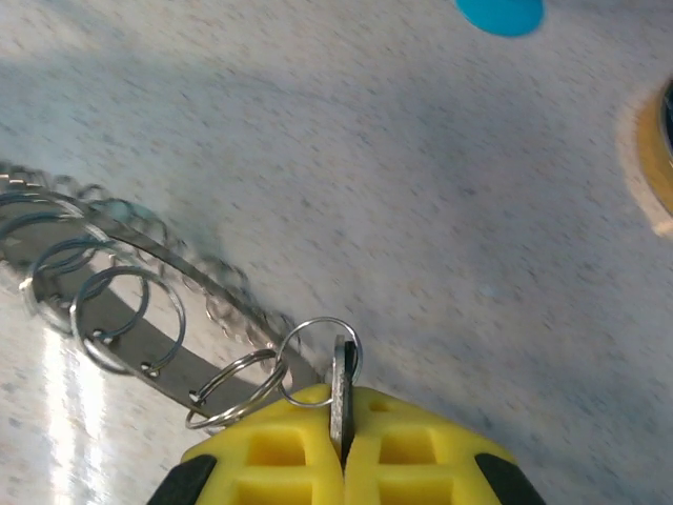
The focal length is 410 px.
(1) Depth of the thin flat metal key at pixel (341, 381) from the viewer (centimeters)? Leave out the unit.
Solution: 7.4
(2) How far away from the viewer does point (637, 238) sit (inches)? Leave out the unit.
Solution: 10.4
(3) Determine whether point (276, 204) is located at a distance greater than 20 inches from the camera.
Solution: No
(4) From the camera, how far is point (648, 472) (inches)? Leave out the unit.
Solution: 8.5
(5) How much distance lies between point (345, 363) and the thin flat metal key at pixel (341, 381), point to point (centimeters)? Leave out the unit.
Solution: 0.4
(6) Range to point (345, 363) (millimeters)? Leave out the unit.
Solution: 77
